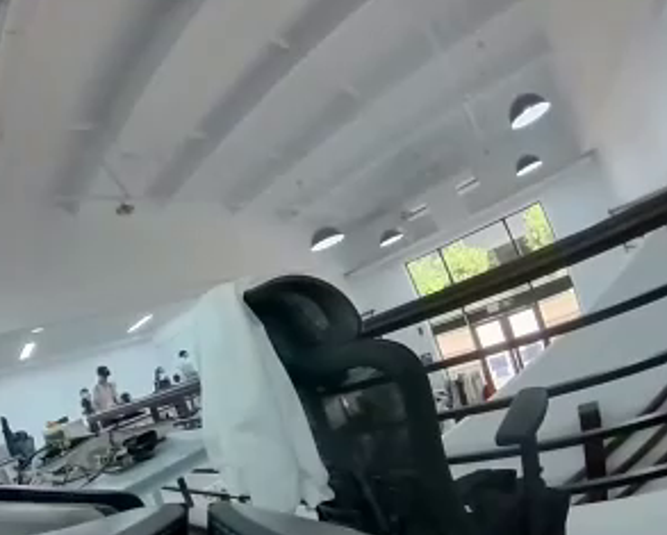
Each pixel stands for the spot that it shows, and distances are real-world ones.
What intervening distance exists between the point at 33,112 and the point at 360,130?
4332 millimetres

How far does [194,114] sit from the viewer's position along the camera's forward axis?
368.8 centimetres

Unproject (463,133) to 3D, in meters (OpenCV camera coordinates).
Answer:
(2.369, -2.376, 6.396)

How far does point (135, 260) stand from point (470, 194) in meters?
6.321

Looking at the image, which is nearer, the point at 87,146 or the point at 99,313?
the point at 87,146

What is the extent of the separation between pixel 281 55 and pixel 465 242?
5.618 metres

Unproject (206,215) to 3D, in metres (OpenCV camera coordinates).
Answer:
(-2.016, -0.913, 5.406)

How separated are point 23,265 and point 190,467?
11.230 ft

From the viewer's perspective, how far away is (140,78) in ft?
8.515

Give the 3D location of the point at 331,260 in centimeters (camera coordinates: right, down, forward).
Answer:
(-4.7, -16.1, 823.4)

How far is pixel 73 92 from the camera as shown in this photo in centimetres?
233.0

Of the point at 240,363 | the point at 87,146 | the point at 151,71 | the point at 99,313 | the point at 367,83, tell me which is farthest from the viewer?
the point at 367,83

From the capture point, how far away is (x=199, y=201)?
525.7 cm

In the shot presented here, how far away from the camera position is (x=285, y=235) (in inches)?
275.47

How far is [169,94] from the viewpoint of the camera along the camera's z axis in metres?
3.184

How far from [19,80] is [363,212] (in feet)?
21.587

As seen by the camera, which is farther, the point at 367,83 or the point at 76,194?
the point at 367,83

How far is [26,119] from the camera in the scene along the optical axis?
216.8 cm

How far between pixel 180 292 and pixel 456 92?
5.061 meters

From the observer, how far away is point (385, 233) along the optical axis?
7536mm

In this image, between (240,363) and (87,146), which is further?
(87,146)

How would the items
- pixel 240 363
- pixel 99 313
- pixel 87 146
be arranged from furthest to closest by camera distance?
pixel 99 313
pixel 87 146
pixel 240 363

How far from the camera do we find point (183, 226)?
4.952 metres
